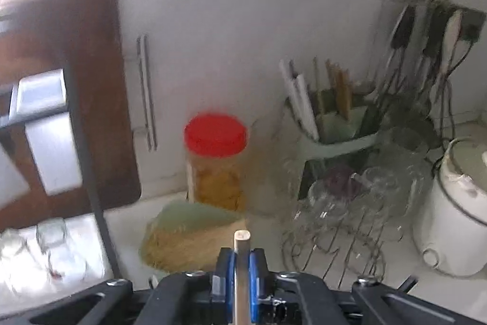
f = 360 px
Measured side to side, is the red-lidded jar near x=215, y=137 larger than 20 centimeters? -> No.
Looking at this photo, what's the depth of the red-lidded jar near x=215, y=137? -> Approx. 492 millimeters.
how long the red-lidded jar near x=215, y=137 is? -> Approx. 138 millimeters.
